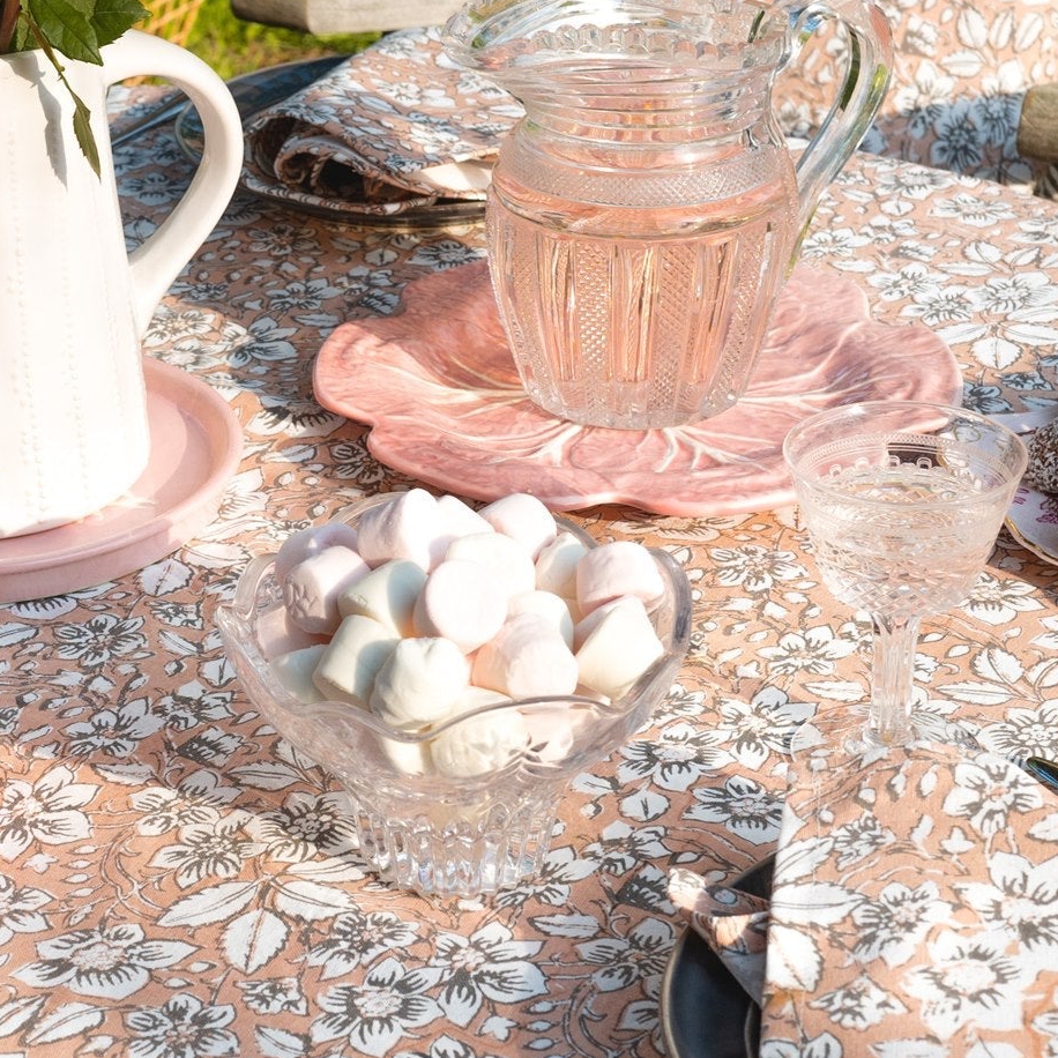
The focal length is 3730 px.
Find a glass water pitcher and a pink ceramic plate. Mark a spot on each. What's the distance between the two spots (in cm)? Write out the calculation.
Glass water pitcher: pixel (653, 177), depth: about 162.6 cm
Pink ceramic plate: pixel (582, 468), depth: about 166.4 cm
Gap across the image: about 13.4 cm
Depth gap = 166.4 - 162.6 = 3.8 cm
Straight-line distance = sqrt(gap across the image^2 + depth gap^2) = sqrt(13.4^2 + 3.8^2) = 13.9 cm
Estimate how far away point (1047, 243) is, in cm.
193.7
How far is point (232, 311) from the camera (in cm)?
186.4
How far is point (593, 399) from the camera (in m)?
1.683
